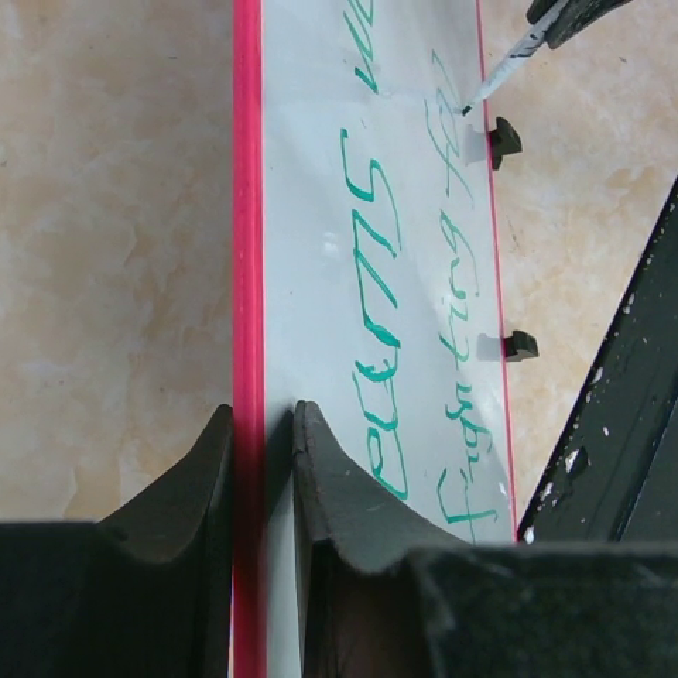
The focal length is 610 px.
Approach-axis distance from fingertips to the marker at (528, 45), please.
~9.5 in
Give the horizontal offset in the image from the fingertips to the whiteboard at (383, 307).
Right 1.5 in
Quick one: is the marker at (528, 45) leftward of the tool tip?
Nope
Along the gripper's forward direction, how far do the fingertips have left to the whiteboard at (383, 307)?
~2.4 in
